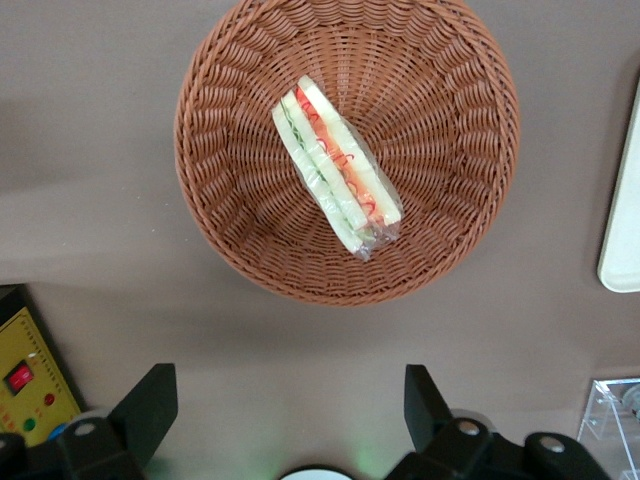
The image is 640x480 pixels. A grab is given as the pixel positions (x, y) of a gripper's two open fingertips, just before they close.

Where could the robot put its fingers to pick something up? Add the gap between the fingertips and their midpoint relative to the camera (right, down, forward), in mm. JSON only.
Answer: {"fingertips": [[301, 216], [401, 168]], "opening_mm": 84, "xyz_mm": [21, -40, 297]}

